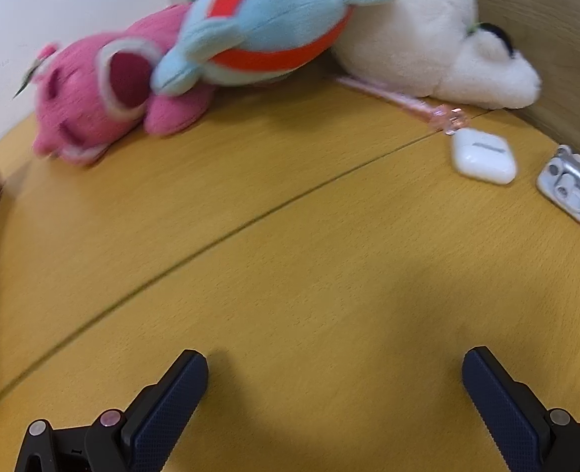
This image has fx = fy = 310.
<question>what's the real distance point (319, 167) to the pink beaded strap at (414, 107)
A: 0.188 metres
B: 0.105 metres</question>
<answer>B</answer>
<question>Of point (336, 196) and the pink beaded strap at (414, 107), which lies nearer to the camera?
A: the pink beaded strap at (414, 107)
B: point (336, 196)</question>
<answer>B</answer>
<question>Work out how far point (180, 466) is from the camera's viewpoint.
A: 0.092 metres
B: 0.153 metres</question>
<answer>A</answer>
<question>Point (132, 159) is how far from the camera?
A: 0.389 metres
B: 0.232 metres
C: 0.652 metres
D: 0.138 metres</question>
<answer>B</answer>
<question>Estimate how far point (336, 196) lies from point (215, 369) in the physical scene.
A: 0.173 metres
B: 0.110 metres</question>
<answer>B</answer>
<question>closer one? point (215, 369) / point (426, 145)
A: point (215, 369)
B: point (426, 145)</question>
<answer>A</answer>
